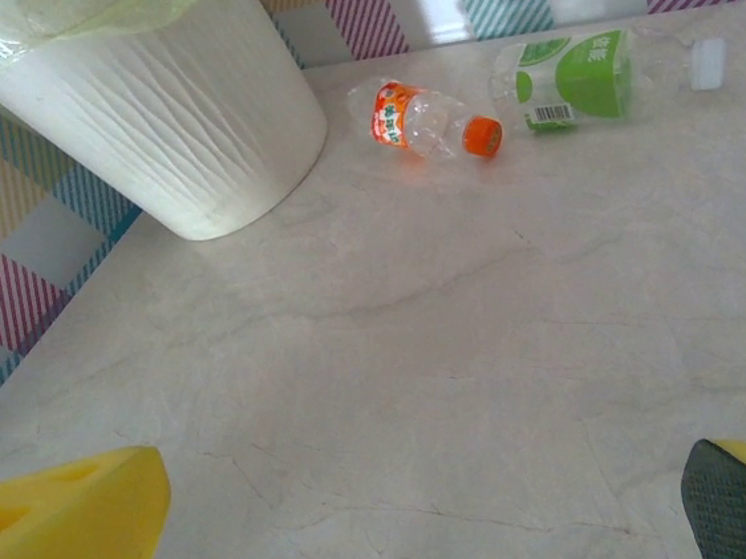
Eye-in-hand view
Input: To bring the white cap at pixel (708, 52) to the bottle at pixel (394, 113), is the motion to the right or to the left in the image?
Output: Left.
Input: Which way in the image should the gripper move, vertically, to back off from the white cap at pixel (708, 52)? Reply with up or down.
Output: Down.
